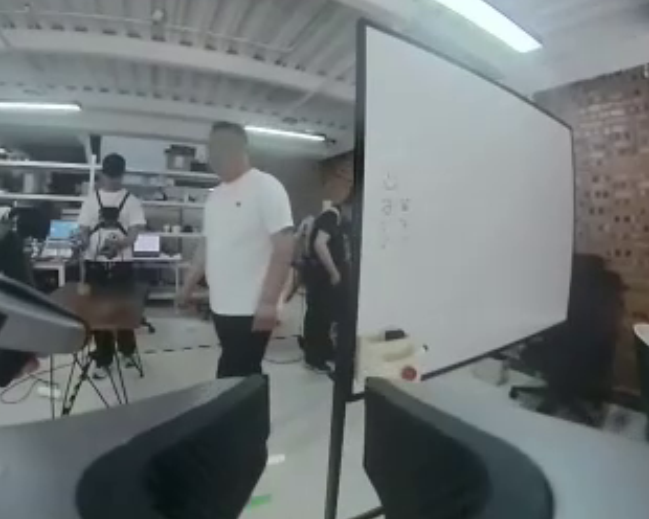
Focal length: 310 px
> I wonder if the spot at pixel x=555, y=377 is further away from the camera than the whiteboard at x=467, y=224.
Yes.
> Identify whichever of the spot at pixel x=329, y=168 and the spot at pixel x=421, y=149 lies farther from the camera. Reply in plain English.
That's the spot at pixel x=329, y=168.
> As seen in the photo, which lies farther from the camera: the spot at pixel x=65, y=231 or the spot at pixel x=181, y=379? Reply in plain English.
I'd go with the spot at pixel x=65, y=231.
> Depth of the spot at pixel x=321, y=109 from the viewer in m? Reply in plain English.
It's about 3.98 m away.
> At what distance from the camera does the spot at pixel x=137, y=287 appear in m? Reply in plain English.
1.81 m.
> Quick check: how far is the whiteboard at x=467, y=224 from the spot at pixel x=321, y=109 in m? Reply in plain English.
It comes to 3.72 m.
